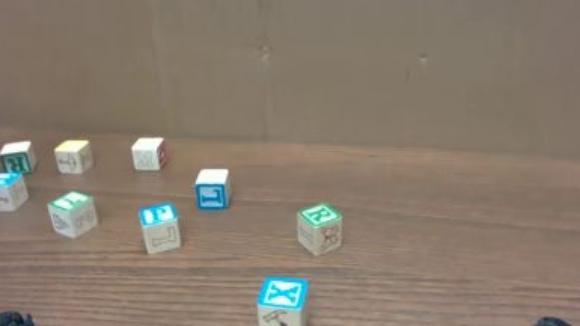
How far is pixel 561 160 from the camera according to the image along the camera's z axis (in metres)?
0.572

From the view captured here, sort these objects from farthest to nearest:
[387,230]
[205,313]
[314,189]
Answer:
[314,189] → [387,230] → [205,313]

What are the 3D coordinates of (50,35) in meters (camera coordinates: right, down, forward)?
(-0.324, -0.172, 0.658)

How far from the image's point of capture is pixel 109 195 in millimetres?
532

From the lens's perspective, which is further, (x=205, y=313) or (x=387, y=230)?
(x=387, y=230)

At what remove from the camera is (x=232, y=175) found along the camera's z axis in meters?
0.564

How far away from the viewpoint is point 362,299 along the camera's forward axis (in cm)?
37.0

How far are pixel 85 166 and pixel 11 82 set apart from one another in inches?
9.24

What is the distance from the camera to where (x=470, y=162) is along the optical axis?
0.578 metres

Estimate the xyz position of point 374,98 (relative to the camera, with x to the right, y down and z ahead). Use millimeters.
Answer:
(104, -79, 601)

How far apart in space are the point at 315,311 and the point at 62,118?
526mm

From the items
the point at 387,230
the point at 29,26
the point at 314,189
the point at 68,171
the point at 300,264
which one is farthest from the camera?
the point at 29,26

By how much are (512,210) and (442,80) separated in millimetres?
178

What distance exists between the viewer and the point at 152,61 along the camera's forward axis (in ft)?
2.100

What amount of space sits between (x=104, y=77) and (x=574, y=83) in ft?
1.927

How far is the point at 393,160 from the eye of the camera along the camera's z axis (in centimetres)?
58.4

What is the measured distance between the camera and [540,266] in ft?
1.310

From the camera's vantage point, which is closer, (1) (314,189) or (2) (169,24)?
(1) (314,189)

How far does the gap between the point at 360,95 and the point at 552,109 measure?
222mm

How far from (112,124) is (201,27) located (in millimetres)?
203

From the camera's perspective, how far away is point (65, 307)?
37.3 centimetres

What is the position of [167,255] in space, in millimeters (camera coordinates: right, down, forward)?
(-107, 81, 428)

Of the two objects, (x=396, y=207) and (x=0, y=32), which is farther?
(x=0, y=32)
